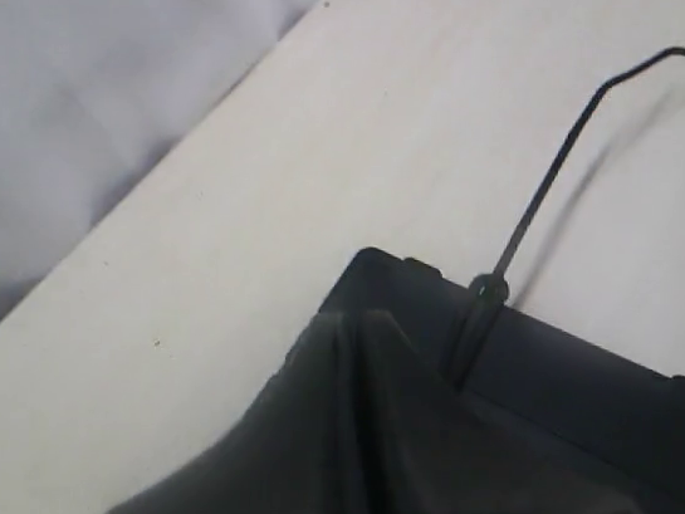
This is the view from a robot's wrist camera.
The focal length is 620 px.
Depth to the surface at (250, 512), please.
Answer: Depth: 5.7 centimetres.
Depth to the surface at (92, 473), please.
Answer: Depth: 45.7 centimetres.
Depth to the surface at (568, 455), please.
Answer: Depth: 32.7 centimetres.
